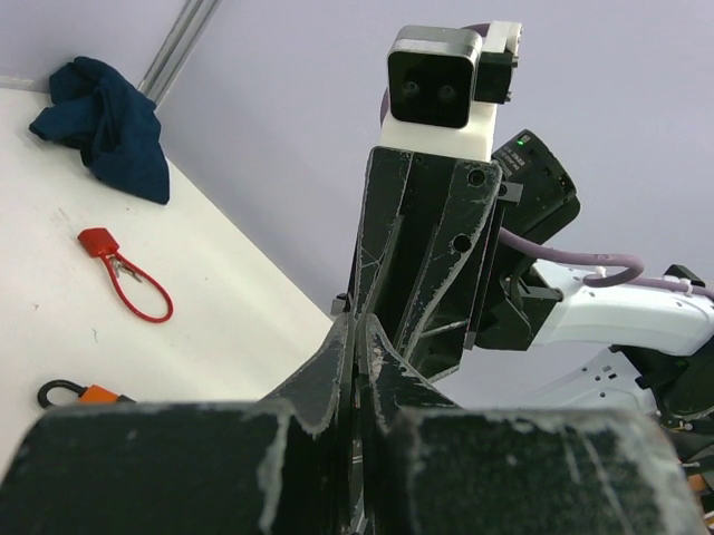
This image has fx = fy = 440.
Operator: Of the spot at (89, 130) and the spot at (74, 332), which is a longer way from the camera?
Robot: spot at (89, 130)
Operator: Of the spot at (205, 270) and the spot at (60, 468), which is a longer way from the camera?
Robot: spot at (205, 270)
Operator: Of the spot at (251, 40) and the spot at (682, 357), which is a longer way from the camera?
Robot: spot at (251, 40)
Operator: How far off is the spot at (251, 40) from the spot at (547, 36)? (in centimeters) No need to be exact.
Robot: 48
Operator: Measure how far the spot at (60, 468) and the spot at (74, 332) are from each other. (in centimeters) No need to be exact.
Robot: 48
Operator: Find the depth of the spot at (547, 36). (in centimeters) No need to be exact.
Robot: 64
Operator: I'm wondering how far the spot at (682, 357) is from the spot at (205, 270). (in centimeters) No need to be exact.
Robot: 58
